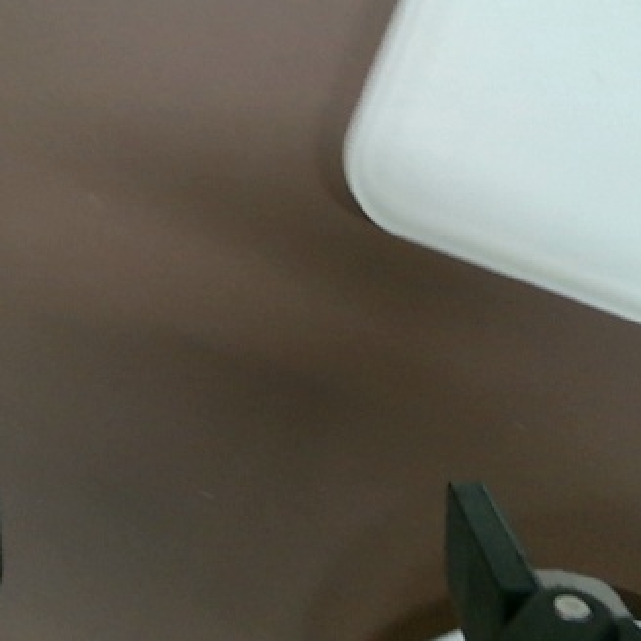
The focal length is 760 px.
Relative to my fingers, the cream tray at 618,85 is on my right.
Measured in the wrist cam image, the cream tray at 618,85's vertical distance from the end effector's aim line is 0.101 meters up.
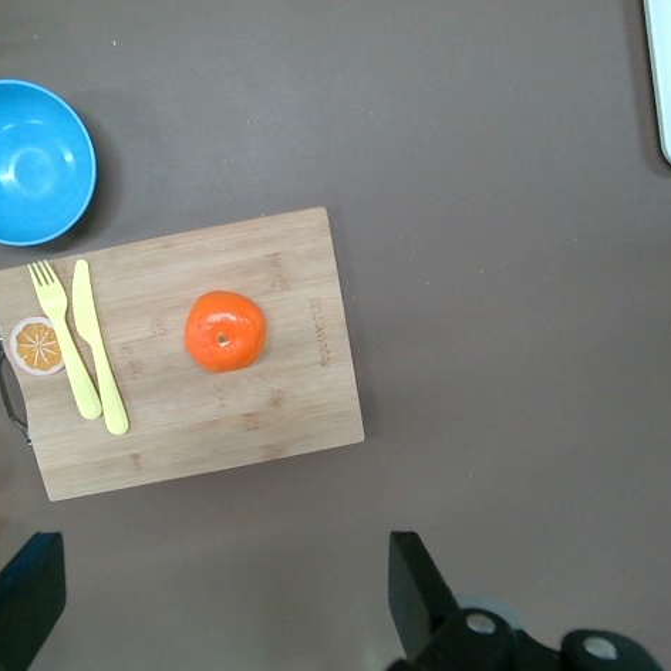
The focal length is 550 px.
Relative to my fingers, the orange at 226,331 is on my left.
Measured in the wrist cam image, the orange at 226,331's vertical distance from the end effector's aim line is 0.038 meters up.
